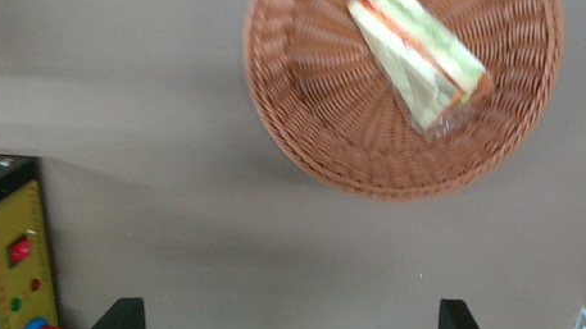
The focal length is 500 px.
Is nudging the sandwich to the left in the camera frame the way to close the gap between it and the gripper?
Yes.
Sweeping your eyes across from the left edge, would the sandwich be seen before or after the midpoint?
After.
